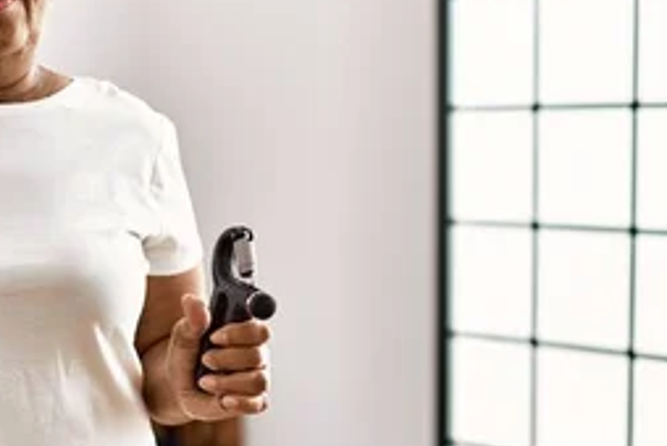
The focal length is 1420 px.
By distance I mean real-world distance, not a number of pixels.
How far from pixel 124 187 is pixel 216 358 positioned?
7.3 inches

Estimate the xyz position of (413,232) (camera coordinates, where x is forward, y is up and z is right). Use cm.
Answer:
(318, -2, 18)

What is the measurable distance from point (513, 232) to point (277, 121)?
2.32 feet

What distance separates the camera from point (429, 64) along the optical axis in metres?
3.12

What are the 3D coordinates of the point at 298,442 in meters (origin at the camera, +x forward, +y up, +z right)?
(3.50, -0.54, -0.09)

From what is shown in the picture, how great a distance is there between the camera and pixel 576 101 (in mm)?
2929

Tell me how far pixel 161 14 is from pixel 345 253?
35.0 inches

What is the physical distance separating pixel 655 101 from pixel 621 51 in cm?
13

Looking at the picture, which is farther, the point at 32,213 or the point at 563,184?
the point at 563,184

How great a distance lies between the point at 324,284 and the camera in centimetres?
339

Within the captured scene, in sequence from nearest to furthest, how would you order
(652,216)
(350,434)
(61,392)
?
1. (61,392)
2. (652,216)
3. (350,434)

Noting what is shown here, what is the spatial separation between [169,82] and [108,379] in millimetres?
2538

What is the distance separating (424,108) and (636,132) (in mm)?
511

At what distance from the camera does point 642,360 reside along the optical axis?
2.84m

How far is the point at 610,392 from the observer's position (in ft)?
9.54

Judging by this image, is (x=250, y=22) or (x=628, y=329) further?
(x=250, y=22)

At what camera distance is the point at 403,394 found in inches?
127

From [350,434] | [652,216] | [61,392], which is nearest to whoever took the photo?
[61,392]

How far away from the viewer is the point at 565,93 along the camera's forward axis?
2.95m

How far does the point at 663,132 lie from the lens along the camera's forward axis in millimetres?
2794

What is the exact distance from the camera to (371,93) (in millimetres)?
3244

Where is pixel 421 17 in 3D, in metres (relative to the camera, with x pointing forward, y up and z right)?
(3.13, 0.45, 0.19)

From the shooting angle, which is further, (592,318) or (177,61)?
(177,61)
